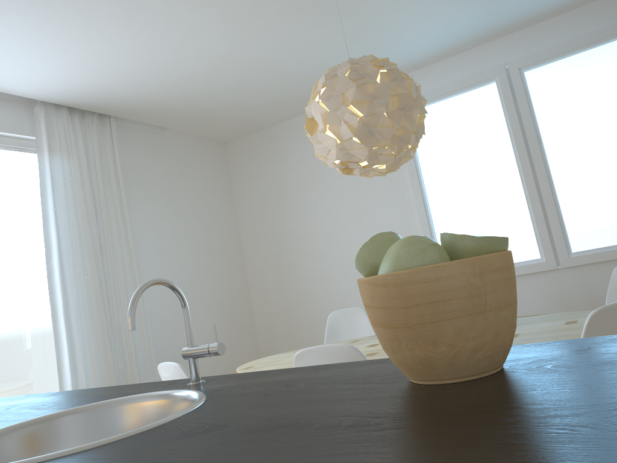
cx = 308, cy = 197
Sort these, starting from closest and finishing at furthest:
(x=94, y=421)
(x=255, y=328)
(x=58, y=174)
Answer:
(x=94, y=421)
(x=58, y=174)
(x=255, y=328)

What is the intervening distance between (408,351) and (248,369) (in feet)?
7.88

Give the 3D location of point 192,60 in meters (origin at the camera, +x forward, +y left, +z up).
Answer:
(3.55, 0.77, 0.91)

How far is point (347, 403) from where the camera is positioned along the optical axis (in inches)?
25.1

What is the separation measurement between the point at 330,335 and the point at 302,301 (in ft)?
3.98

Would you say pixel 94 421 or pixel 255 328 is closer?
pixel 94 421

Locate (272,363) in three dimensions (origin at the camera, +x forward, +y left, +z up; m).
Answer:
(2.95, 0.20, -0.91)

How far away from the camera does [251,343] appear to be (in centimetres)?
513

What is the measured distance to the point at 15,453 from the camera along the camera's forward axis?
91 centimetres

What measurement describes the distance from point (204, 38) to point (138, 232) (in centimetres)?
177

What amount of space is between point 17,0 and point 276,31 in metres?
1.45

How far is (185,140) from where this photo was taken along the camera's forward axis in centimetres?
504

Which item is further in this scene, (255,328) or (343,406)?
(255,328)

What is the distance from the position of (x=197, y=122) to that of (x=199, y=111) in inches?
10.5

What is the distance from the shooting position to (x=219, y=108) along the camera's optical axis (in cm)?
452

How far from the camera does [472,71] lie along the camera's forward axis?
13.9ft

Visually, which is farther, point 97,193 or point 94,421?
point 97,193

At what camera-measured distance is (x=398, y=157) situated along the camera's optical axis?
2670 millimetres

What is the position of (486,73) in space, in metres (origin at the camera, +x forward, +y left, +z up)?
(4.14, -1.38, 0.97)

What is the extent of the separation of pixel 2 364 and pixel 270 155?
287 centimetres

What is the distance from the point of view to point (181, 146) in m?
4.97

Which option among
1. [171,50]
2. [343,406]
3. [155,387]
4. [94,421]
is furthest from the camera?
[171,50]

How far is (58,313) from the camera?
11.5 ft
